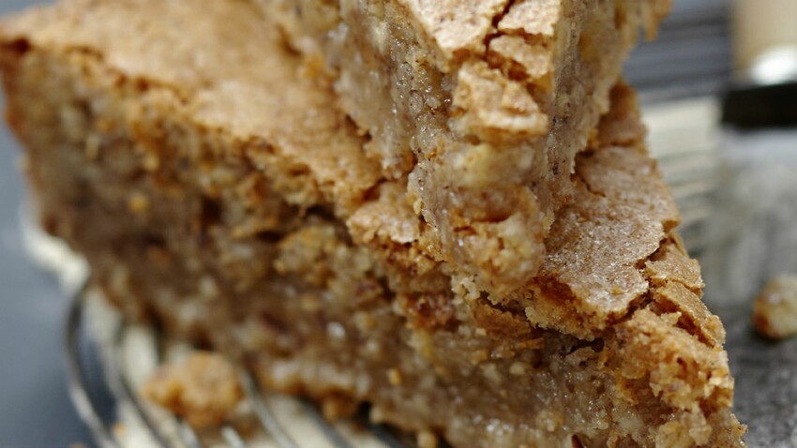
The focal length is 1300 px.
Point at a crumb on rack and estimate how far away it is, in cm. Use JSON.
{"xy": [197, 389], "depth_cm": 18.6}
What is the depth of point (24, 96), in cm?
19.6
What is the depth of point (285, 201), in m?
0.174
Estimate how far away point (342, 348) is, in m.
0.182
